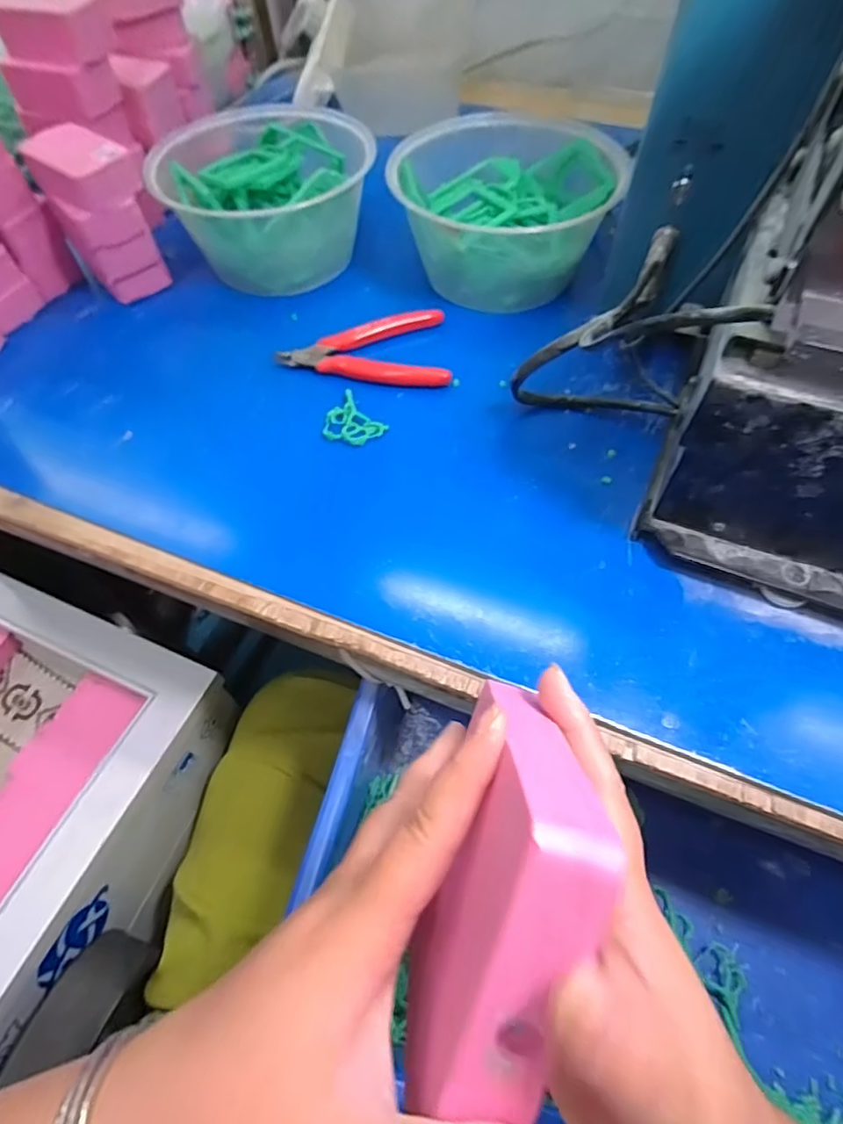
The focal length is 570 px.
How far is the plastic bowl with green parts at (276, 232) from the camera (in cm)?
45.7
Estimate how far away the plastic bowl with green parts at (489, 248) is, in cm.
43.6
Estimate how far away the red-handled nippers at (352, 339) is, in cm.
41.4
